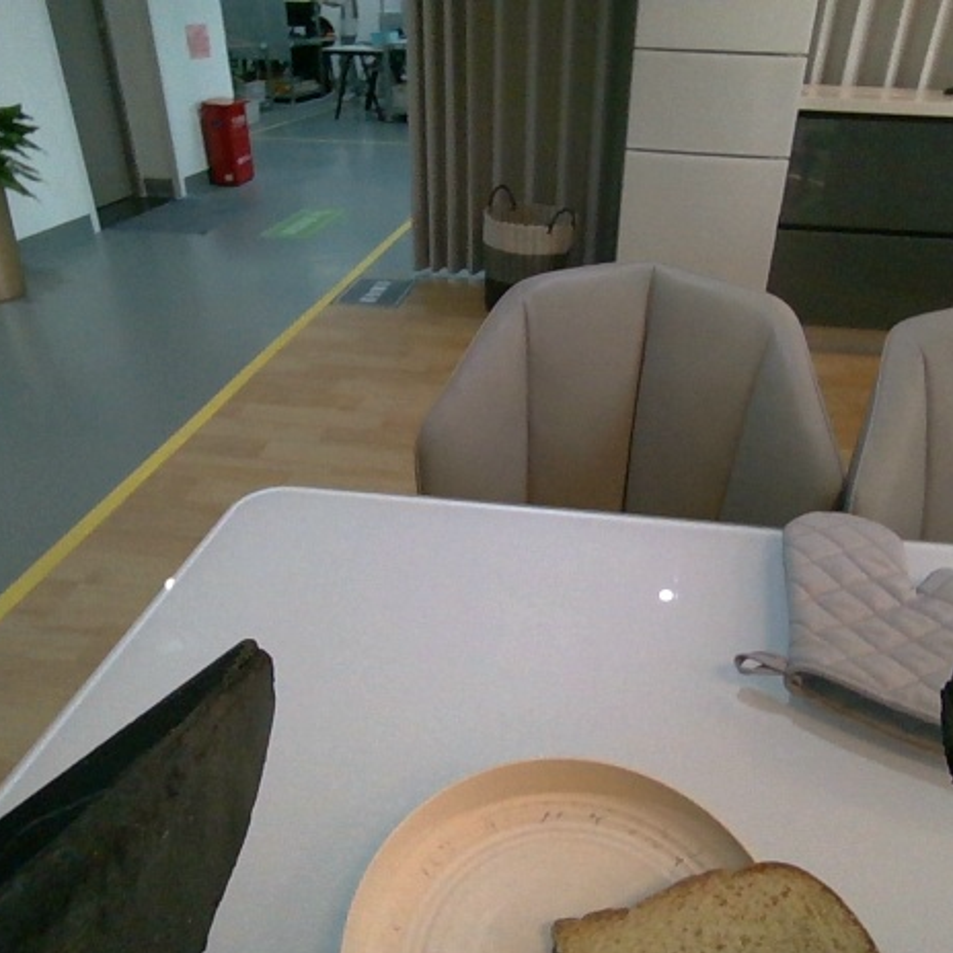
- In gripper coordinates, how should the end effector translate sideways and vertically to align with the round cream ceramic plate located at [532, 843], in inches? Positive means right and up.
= [-0.2, -13.2]
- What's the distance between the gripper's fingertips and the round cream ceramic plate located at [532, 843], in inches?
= 16.1
